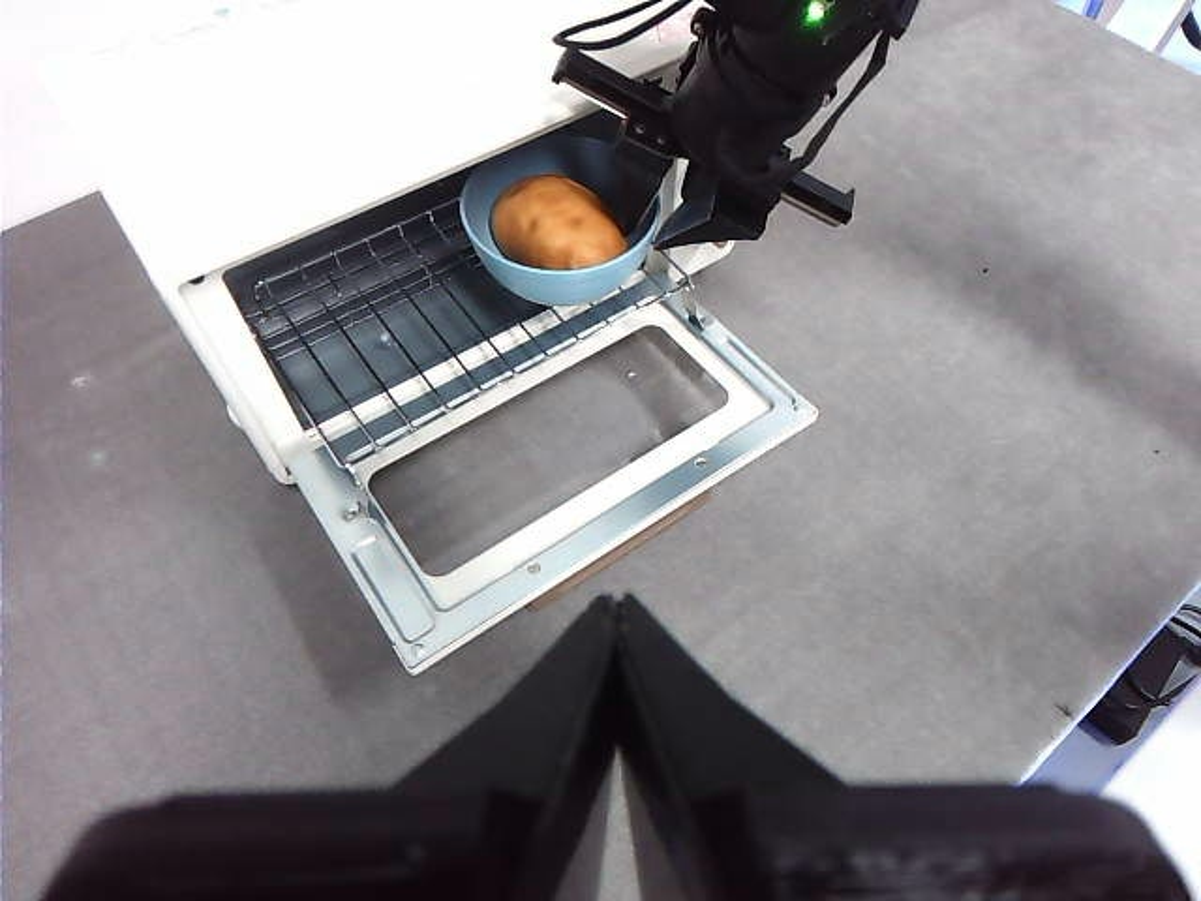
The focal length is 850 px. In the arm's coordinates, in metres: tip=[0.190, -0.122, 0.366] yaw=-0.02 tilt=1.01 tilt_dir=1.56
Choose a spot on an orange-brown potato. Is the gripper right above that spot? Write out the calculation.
Orange-brown potato: pixel (558, 220)
Where the gripper would land: below the image
Offset right in the image ≈ -0.037 m
Offset up in the image ≈ 0.371 m
Image right, in the arm's axes = (cos(yaw), sin(yaw)) = (cos(-0.02), sin(-0.02)) = (1.000, -0.020)
Image up, in the arm's axes = (-sin(yaw), cos(yaw)) = (0.020, 1.000)
Move = offset right × image right + offset up × image up = -0.037 × (1.000, -0.020) + 0.371 × (0.020, 1.000) = (-0.030, 0.372) m
New position = tip + move = (0.190, -0.122) + (-0.030, 0.372) = (0.160, 0.250) m
Distance to move = √((-0.030)² + 0.372²) = 0.373 m
Lined up (within 0.02 m)? 0.373 ≥ 0.02, so no
